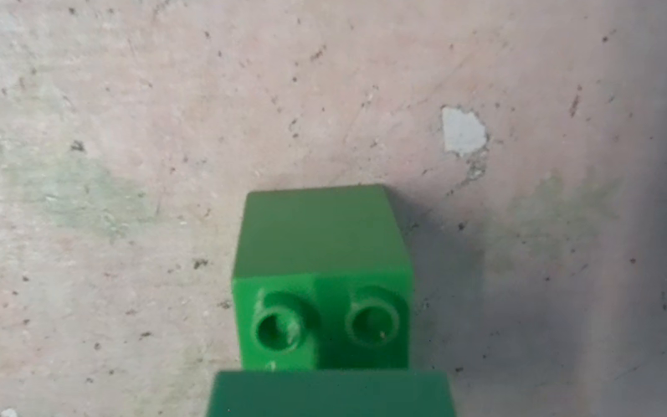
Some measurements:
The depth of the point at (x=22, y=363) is 0.145 m.
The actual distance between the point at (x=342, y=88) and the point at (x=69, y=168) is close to 0.064 m.
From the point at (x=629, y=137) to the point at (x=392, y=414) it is 0.098 m.
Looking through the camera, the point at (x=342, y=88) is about 0.126 m away.
